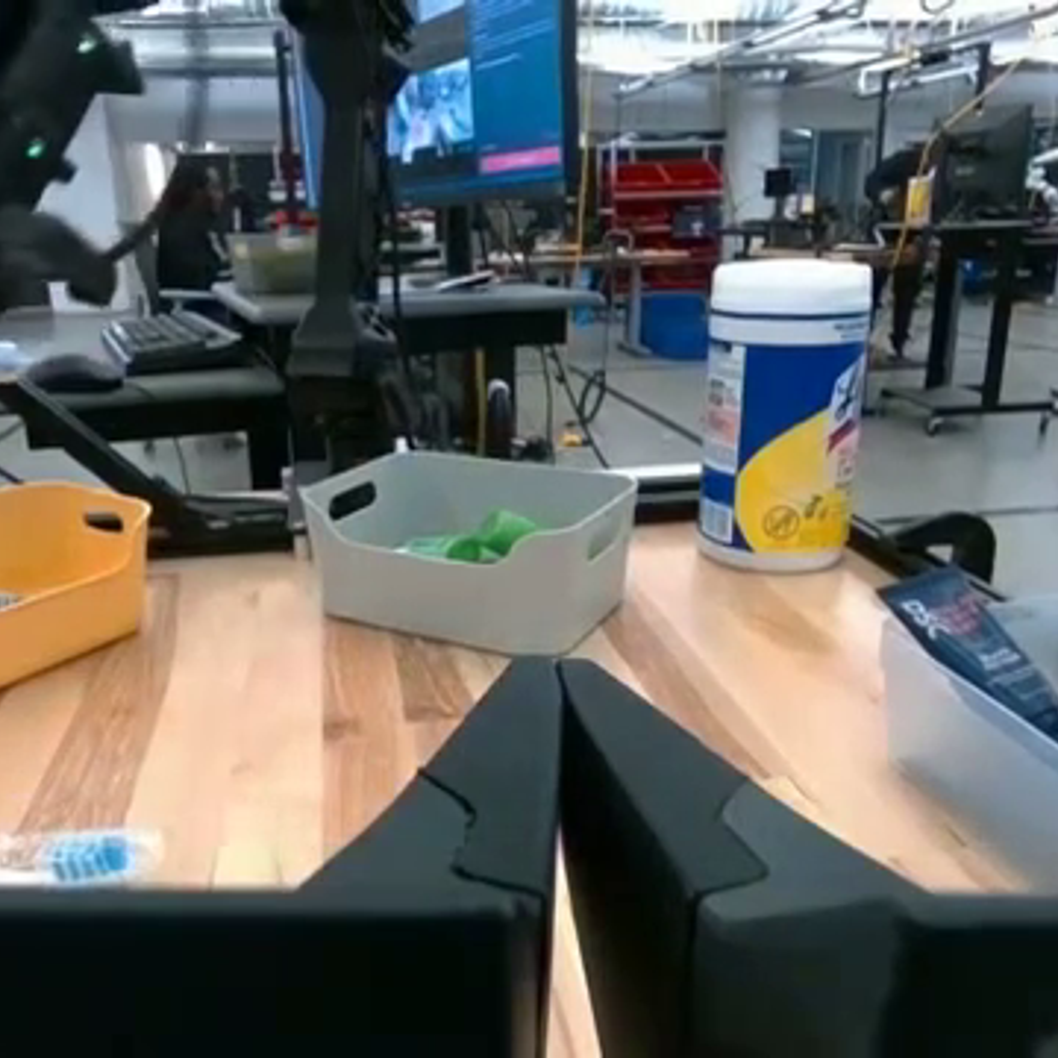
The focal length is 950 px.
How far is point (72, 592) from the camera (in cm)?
55.4
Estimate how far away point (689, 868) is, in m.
0.061
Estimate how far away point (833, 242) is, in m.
4.688
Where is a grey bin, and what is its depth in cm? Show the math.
Location: (518, 603)
Edges: (311, 534), (623, 571)
Apparent span = sqrt((623 - 311)^2 + (571 - 534)^2) = 314 px
Real span: about 20.1 cm
Depth = focal length * real span / apparent span = 950 * 20.1 / 314 = 60.8 cm
